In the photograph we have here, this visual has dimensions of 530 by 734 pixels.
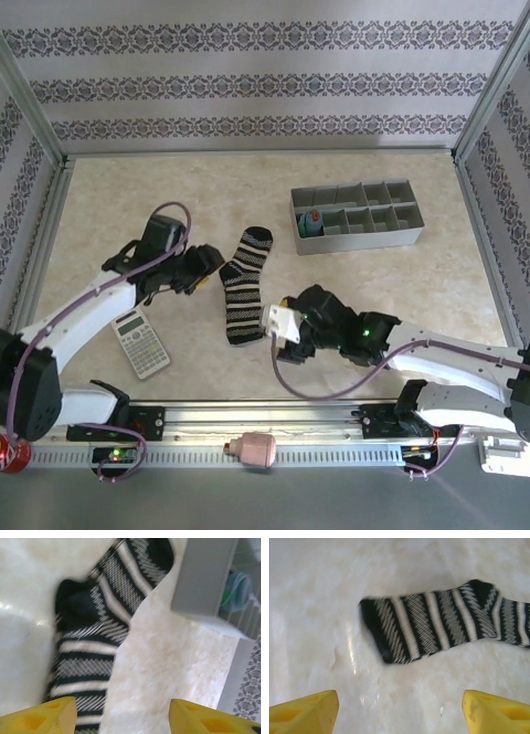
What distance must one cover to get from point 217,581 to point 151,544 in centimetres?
11.1

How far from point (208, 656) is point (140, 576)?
1.138 feet

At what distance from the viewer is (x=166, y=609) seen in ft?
1.027

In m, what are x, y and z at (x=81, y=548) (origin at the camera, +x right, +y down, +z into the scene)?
(-0.052, -0.091, 0.187)

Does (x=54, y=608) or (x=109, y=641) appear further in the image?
(x=109, y=641)

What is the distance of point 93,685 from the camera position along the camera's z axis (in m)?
0.222

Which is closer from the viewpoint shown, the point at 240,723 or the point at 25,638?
the point at 240,723

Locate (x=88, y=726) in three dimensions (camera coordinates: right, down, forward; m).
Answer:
(-0.054, 0.117, 0.226)

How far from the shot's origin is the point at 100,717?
238 mm

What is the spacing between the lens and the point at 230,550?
259 mm

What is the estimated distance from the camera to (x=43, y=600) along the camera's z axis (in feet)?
0.562

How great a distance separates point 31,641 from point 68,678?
0.179ft

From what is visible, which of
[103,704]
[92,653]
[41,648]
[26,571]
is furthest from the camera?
[103,704]

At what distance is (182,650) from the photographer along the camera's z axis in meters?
0.384

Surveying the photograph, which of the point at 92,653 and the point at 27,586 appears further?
the point at 92,653

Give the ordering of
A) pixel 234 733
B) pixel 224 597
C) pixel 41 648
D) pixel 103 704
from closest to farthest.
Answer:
pixel 234 733
pixel 41 648
pixel 103 704
pixel 224 597

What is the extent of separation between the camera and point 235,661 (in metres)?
0.700

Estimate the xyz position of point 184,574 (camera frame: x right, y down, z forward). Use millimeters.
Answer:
(90, -104, 308)

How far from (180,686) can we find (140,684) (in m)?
0.150

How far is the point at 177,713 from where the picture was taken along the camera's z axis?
81mm

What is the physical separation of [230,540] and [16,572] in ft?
0.898

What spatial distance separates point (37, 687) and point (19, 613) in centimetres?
7.8

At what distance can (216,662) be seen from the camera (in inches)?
21.39
